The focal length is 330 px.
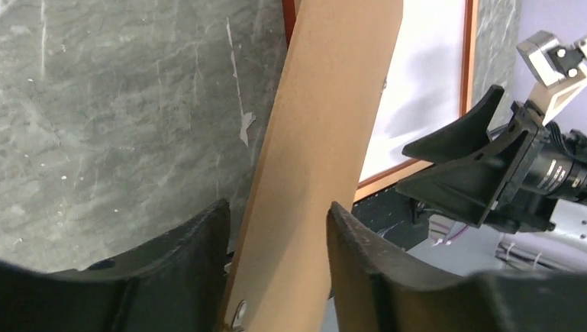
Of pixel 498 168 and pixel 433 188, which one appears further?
pixel 433 188

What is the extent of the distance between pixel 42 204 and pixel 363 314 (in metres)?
0.25

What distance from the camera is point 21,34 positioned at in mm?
205

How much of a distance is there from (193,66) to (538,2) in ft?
2.21

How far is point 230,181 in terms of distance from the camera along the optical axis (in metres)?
0.32

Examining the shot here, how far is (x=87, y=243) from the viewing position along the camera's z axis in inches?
9.96

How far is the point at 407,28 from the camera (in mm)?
424

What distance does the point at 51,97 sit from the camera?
0.22m

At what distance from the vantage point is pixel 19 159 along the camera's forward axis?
21.7cm

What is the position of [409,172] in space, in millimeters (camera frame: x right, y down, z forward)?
(167, 10, 475)

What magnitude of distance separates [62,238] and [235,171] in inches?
5.80

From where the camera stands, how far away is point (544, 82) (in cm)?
28.1

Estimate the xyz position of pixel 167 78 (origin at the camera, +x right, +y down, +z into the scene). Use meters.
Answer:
(-0.101, -0.070, 0.262)

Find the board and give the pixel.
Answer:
[335, 119]

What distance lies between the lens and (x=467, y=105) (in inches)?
20.95

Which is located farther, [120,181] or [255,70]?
[255,70]

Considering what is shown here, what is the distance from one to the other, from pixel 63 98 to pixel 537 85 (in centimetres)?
38.4

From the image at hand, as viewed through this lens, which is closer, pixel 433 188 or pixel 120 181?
pixel 120 181
